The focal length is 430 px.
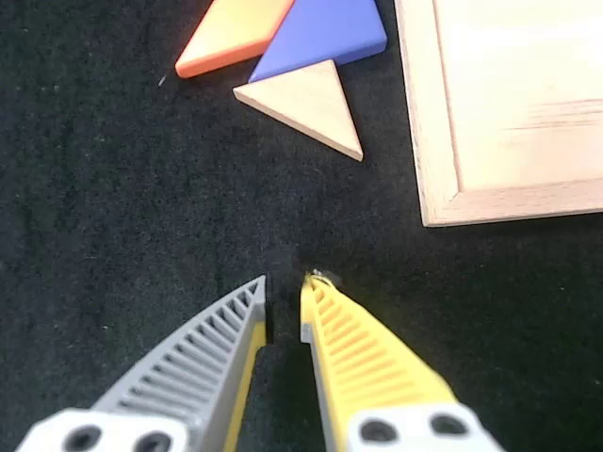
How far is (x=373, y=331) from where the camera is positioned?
9.6cm

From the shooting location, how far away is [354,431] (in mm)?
68

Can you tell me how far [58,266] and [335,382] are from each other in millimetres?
108

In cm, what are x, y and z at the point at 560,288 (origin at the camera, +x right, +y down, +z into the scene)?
(8.0, 2.0, 12.9)

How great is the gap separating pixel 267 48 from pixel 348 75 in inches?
1.10

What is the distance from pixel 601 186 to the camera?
12.8 centimetres

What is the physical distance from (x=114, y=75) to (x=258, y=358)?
10.9 cm

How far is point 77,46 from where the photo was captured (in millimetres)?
154

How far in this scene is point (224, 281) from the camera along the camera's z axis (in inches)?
5.49

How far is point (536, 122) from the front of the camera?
0.13 meters

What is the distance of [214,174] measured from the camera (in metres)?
0.14

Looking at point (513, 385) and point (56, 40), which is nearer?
point (513, 385)

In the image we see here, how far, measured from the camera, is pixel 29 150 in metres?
0.15

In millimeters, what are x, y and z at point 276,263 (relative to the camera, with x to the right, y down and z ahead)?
(-5, 14, 138)

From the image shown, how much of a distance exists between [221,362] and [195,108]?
0.295 feet

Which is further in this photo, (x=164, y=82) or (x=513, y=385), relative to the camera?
(x=164, y=82)

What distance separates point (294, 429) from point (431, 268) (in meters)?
0.07

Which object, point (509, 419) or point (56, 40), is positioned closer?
point (509, 419)

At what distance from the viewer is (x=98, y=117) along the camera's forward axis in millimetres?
150

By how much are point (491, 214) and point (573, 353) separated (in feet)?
0.15

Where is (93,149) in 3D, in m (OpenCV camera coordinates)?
(-0.068, -0.025, 0.149)
